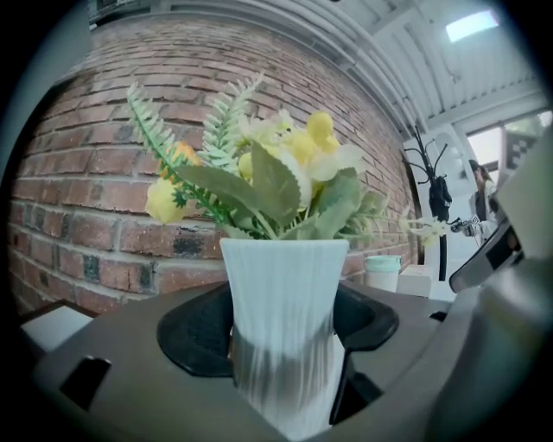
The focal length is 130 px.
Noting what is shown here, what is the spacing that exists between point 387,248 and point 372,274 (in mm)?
313

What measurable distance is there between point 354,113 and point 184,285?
0.937 meters

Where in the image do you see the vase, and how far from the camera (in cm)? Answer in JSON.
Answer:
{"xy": [281, 277], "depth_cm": 5.0}

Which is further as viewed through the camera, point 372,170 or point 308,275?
point 372,170

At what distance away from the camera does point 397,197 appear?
60.8 cm

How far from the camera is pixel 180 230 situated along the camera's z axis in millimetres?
164

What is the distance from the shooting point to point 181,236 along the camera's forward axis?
0.535 ft

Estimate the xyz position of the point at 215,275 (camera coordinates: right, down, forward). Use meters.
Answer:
(-0.095, 0.084, 0.178)

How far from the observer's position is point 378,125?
733 millimetres

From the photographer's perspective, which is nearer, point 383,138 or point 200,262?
point 200,262

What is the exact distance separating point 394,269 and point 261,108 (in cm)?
48.6

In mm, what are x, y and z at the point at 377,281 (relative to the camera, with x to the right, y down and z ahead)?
(222, 139, 237)

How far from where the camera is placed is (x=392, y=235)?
49.0cm

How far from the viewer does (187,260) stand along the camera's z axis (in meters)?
0.162

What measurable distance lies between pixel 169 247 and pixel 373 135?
99.3 centimetres

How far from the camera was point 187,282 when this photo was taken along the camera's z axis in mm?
158

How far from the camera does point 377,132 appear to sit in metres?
0.651

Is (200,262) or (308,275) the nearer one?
(308,275)
